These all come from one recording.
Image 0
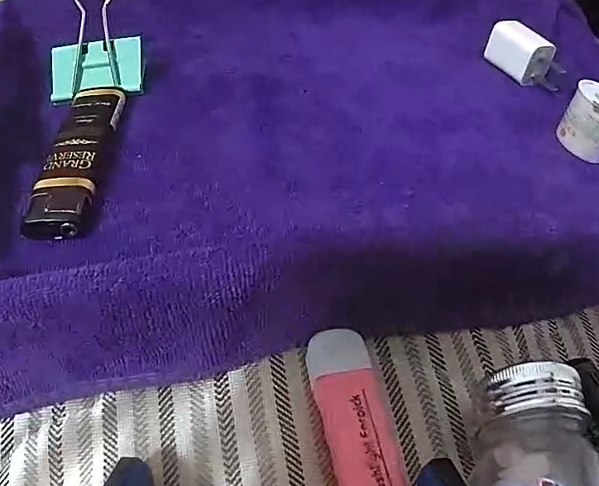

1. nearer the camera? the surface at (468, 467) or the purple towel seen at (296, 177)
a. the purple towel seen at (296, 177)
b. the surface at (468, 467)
b.
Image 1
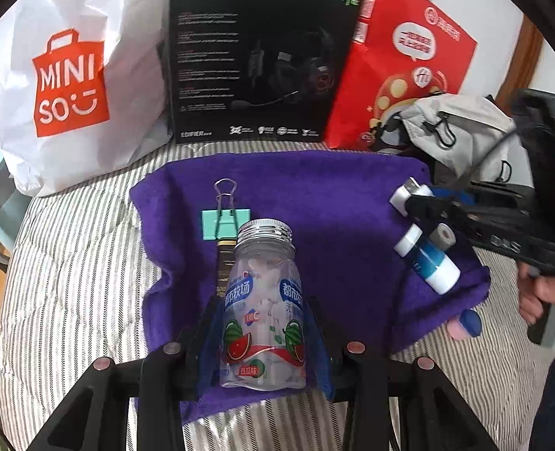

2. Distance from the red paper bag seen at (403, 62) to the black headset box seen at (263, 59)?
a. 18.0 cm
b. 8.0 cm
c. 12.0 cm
a.
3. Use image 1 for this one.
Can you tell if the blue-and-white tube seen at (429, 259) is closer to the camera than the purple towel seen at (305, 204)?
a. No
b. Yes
b.
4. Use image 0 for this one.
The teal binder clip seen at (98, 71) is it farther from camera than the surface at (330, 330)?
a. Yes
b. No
a.
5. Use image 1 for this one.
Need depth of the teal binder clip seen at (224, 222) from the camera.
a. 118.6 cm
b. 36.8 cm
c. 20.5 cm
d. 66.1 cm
c.
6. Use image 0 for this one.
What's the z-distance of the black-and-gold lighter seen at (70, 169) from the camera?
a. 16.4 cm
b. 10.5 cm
a.
